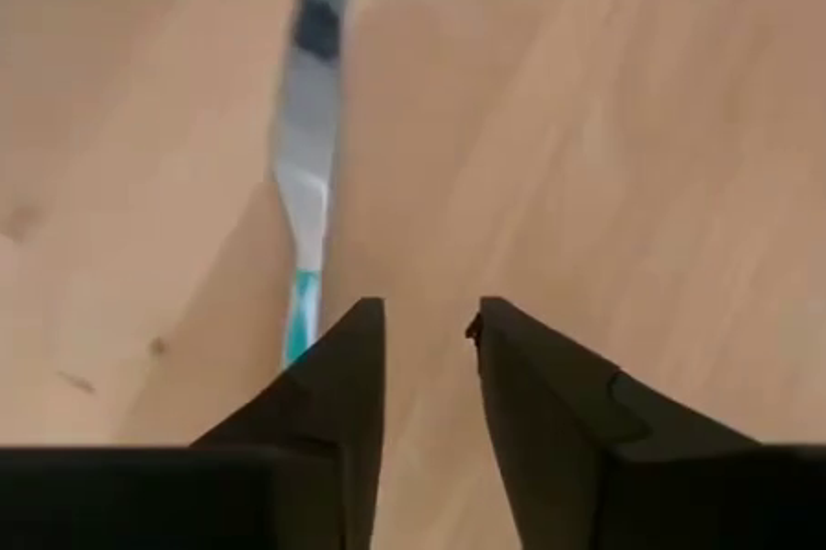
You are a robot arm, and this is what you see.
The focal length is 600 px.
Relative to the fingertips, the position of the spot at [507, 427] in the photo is lower.
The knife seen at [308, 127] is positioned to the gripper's left.
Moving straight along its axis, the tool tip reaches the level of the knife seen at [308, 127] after 7.4 cm.
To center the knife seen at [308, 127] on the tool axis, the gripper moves 2.8 cm to the left and 2.3 cm up.
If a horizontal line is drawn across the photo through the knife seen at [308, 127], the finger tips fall below it.
